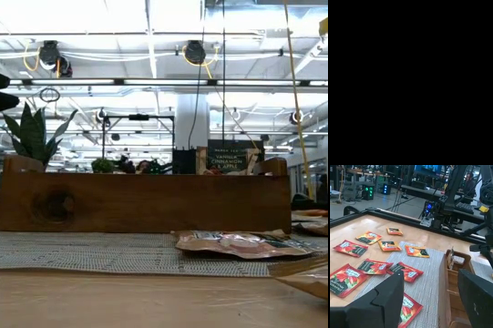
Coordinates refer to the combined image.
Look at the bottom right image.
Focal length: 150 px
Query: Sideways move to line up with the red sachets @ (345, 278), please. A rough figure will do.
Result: 158 millimetres to the left or so.
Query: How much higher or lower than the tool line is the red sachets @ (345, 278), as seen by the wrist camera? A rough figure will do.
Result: I'd say 108 millimetres down.
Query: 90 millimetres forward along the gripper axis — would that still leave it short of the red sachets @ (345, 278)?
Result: yep
